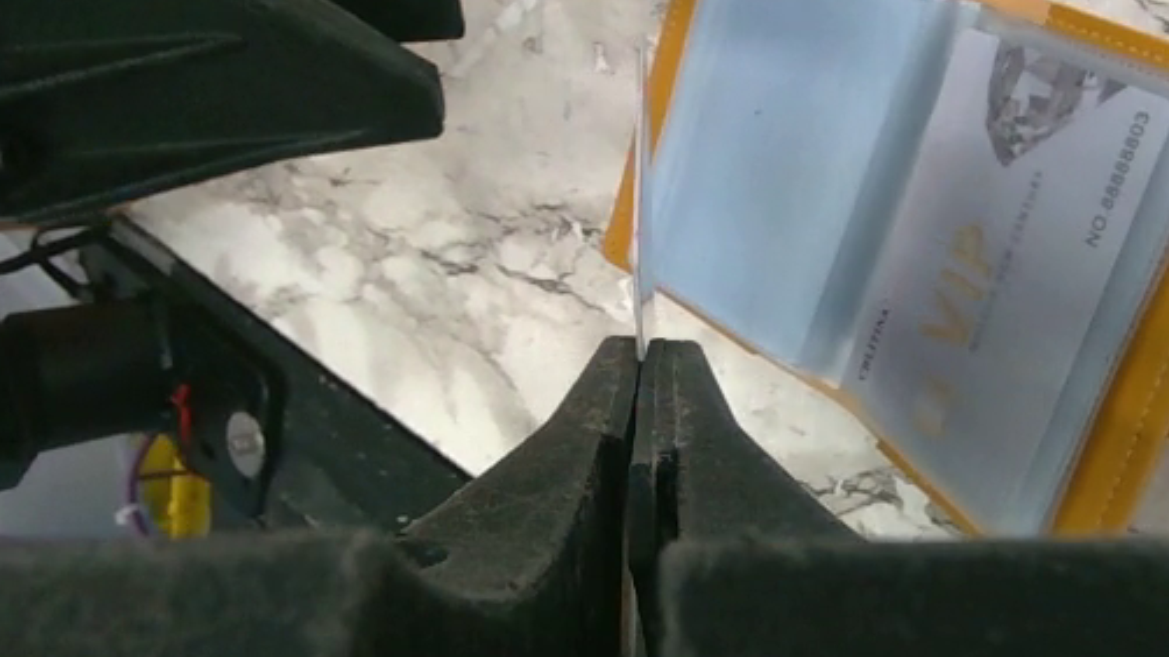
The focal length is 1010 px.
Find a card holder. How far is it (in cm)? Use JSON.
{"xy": [967, 180], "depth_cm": 20.4}
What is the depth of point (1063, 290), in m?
0.183
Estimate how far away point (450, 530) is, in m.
0.078
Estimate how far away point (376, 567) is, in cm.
3.3
